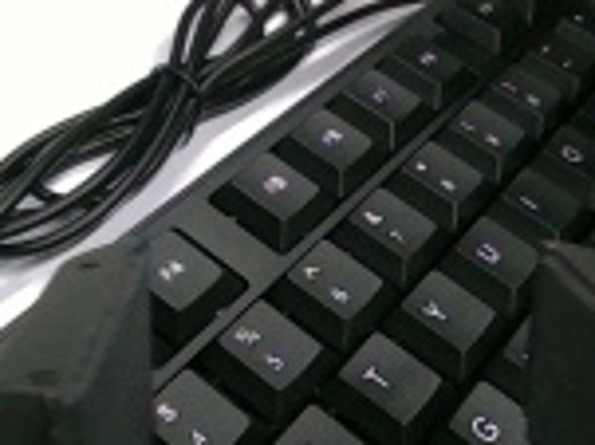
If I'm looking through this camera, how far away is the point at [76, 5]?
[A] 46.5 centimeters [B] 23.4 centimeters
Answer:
[B]
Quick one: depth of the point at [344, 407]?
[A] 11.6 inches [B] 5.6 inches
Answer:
[B]
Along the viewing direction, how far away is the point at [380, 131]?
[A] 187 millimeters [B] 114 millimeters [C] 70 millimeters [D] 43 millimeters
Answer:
[A]
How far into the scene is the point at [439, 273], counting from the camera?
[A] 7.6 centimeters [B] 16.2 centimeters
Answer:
[B]
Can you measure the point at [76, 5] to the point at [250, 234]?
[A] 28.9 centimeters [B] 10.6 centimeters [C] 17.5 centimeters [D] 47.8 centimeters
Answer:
[B]
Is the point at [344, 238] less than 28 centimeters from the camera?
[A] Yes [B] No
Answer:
[A]
